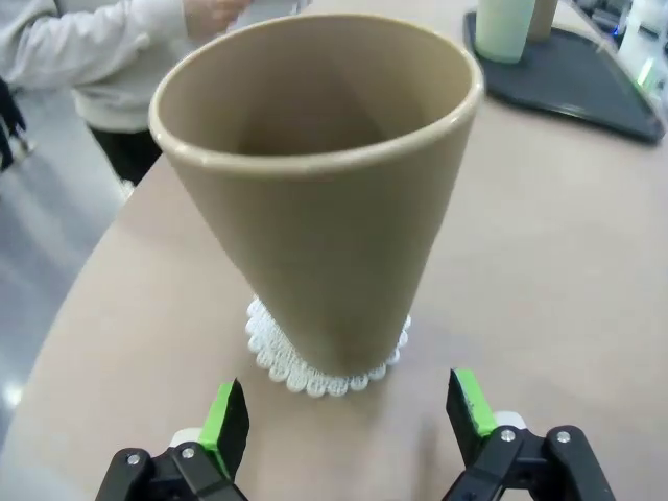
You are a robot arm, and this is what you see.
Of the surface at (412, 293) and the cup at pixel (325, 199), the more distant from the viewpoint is the surface at (412, 293).
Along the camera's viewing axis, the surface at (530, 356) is 197 mm out.
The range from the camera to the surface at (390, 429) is 184 mm.
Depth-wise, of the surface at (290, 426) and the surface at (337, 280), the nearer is the surface at (337, 280).
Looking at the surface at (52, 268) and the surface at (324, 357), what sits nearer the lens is the surface at (324, 357).
